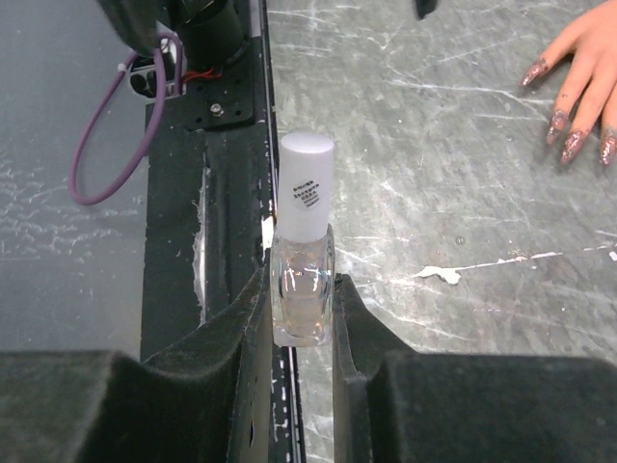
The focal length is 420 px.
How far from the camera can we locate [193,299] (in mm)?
352

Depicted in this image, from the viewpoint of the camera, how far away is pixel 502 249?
0.329 meters

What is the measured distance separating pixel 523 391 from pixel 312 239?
97mm

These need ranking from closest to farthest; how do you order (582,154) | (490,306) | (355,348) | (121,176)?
1. (355,348)
2. (490,306)
3. (582,154)
4. (121,176)

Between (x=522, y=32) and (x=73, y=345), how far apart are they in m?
0.508

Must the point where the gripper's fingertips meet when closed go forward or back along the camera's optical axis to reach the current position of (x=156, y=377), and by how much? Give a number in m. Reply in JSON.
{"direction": "back", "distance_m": 0.117}

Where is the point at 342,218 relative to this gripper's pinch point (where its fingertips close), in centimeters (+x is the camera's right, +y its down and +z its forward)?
(3.0, -2.9, 21.3)

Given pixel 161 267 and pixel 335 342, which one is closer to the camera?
pixel 335 342

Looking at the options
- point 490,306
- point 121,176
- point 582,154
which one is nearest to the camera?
point 490,306

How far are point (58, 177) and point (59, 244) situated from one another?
7.6cm

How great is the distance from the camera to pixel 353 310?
10.1cm

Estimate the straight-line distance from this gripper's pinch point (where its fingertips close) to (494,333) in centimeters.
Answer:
21.7

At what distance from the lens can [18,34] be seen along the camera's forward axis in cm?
52.2

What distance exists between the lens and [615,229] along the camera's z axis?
0.320 meters

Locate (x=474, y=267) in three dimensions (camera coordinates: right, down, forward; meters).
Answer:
(0.132, 0.029, 0.327)

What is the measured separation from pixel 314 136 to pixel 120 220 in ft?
1.075

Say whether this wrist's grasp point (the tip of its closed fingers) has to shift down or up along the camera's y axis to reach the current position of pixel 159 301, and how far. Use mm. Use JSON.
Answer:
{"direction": "down", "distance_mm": 41}

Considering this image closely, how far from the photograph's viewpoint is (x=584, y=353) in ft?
0.955

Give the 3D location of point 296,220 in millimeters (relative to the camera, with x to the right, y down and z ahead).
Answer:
(-3, -3, 123)

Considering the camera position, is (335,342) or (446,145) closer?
(335,342)

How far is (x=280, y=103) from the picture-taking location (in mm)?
421

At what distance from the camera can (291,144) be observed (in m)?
0.115

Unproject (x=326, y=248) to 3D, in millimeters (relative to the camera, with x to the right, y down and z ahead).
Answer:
(6, 5, 130)

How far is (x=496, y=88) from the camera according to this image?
0.387 meters

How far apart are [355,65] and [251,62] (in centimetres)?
10.9

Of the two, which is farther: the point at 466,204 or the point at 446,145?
the point at 446,145
